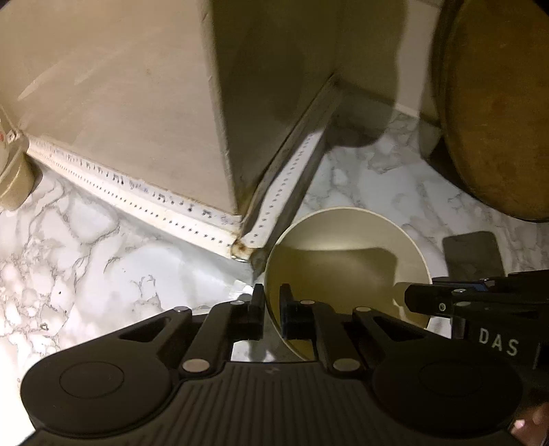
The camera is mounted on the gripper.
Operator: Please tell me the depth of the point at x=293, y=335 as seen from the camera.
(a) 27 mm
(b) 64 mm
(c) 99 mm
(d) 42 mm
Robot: (c) 99 mm
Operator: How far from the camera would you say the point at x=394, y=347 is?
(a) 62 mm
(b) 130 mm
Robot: (a) 62 mm
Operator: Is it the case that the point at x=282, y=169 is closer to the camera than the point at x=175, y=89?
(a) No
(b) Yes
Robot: (a) No
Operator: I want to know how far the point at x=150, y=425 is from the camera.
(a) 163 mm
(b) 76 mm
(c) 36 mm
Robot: (c) 36 mm
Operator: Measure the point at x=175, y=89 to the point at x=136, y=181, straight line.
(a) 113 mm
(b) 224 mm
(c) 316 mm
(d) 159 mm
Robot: (a) 113 mm
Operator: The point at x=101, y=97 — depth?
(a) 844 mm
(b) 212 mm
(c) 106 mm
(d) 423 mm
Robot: (c) 106 mm
